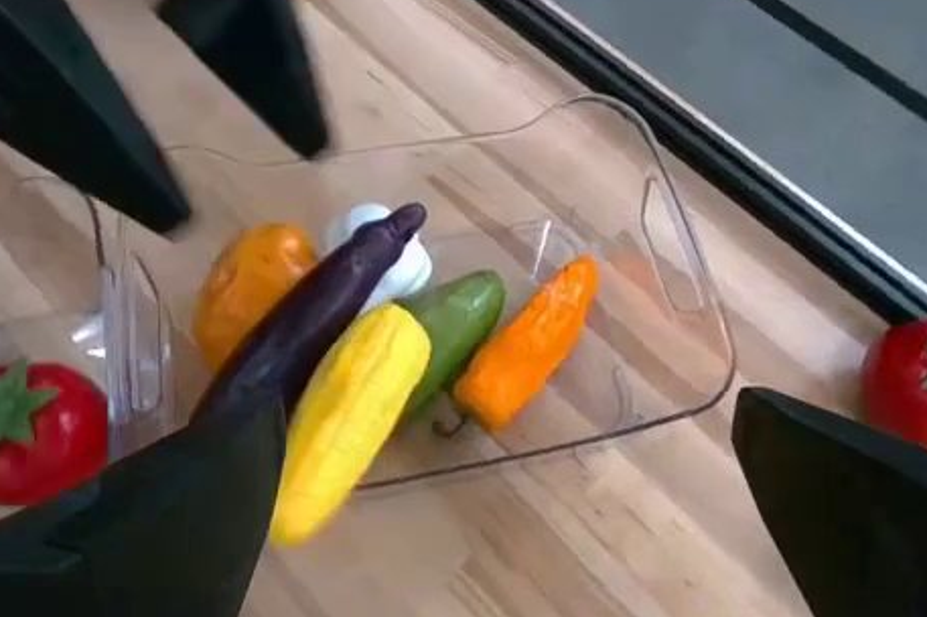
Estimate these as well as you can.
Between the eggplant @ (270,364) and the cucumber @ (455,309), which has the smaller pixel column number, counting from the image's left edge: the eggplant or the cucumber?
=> The eggplant.
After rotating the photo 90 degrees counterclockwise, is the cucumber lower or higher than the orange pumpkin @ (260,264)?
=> Higher.
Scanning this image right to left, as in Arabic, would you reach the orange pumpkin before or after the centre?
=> After.
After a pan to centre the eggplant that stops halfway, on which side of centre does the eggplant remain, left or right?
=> Left.
